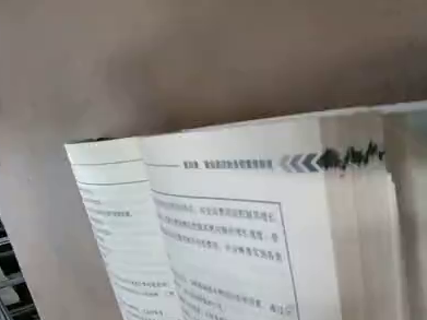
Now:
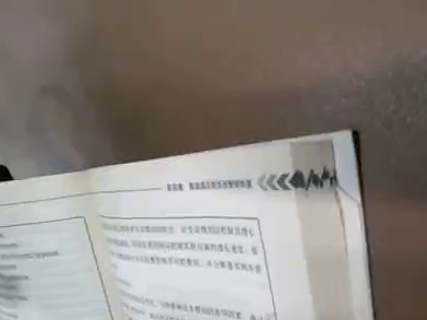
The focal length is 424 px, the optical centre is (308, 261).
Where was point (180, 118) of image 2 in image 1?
[254, 95]
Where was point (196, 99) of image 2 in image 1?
[273, 75]
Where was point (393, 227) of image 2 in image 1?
out of view
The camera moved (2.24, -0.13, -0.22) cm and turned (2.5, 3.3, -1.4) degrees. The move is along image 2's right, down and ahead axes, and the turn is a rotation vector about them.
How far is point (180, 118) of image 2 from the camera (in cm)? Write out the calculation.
Match in image 1: (254, 95)
Lens distortion: small
Without the rotation = (254, 95) rotated by (-2.5, -3.3, 1.4) degrees = (234, 113)
Shift in x = 234 − 180 = 54 px
Pixels from centre = 234 − 308 = -74 px
Depth = (focal length × move right − pixels from centre × move ahead) ÷ shift = (424 × 2.24 − (-74) × (-0.22)) ÷ 54 = (949.76 − 16.28) ÷ 54 = 933.48 ÷ 54 = 17.3 cm
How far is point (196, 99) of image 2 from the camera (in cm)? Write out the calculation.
Match in image 1: (273, 75)
Lens distortion: small
Without the rotation = (273, 75) rotated by (-2.5, -3.3, 1.4) degrees = (253, 95)
Shift in x = 253 − 196 = 57 px
Pixels from centre = 253 − 308 = -55 px
Depth = (focal length × move right − pixels from centre × move ahead) ÷ shift = (424 × 2.24 − (-55) × (-0.22)) ÷ 57 = (949.76 − 12.1) ÷ 57 = 937.66 ÷ 57 = 16.5 cm
